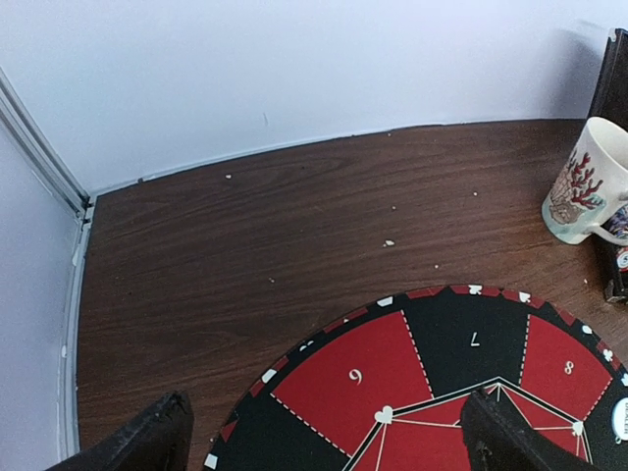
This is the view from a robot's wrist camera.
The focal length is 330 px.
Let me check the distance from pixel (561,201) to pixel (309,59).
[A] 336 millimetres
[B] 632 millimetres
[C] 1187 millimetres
A
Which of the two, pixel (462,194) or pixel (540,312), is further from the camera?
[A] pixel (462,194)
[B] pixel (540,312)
A
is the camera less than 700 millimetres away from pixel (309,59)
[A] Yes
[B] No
A
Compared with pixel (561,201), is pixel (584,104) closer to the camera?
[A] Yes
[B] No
B
